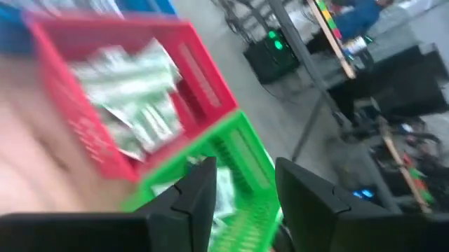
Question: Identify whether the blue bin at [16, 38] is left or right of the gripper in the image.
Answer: left

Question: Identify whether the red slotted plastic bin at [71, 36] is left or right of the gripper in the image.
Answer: left

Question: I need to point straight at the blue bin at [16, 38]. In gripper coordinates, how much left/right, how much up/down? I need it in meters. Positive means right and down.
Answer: [-0.138, -0.058]

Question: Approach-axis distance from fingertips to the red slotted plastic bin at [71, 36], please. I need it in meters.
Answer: 0.065

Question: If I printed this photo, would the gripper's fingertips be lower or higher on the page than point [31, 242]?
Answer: higher

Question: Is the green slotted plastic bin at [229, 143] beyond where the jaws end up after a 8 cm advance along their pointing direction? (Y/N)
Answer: Y

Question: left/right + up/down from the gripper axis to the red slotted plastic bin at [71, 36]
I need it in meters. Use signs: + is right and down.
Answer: [-0.113, -0.060]

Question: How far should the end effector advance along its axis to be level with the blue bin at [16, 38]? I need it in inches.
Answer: 2.1

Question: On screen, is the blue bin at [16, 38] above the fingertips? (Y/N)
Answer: Y

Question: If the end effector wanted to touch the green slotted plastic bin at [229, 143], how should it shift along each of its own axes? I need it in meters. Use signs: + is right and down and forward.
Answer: [-0.005, 0.055, 0.145]

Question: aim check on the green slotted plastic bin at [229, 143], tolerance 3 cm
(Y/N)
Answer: N

